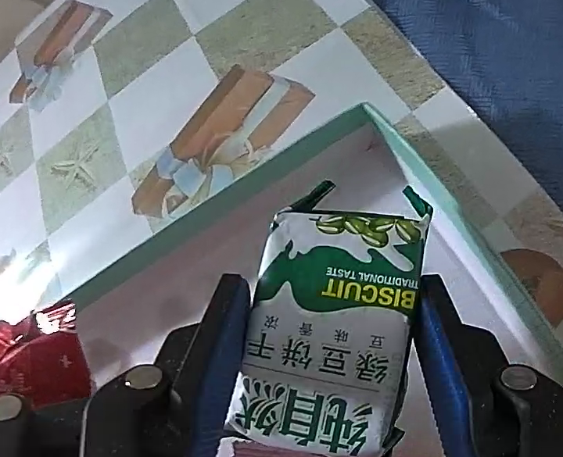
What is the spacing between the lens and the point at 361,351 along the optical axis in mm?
105

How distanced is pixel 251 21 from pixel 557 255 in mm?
195

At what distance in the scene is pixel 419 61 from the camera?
20.4cm

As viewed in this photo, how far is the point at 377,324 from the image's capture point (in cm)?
10.6

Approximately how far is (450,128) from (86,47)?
25.1 cm

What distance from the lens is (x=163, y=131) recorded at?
9.63 inches

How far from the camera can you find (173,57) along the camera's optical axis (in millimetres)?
261

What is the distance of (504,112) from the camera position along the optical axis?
0.18 metres

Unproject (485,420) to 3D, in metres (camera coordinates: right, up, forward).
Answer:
(0.032, -0.033, 0.070)

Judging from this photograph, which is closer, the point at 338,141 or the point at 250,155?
the point at 338,141

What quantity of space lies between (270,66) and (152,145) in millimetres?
75

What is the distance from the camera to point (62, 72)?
0.30m

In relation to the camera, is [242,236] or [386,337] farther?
[242,236]

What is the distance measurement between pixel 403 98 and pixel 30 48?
0.29 metres

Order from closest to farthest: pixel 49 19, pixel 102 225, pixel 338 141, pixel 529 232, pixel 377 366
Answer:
pixel 377 366
pixel 529 232
pixel 338 141
pixel 102 225
pixel 49 19

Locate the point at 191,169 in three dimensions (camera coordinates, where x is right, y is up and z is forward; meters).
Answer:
(-0.044, 0.028, 0.231)

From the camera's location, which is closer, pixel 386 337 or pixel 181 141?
pixel 386 337

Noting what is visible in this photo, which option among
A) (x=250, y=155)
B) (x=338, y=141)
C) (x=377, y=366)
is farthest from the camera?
(x=250, y=155)

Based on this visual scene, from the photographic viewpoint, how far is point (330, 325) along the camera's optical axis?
0.357ft

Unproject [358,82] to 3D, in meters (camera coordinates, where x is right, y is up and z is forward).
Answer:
(0.035, 0.067, 0.212)

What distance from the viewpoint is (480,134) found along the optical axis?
0.18 m

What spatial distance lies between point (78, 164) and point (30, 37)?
150mm

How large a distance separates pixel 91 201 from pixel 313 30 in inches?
5.90
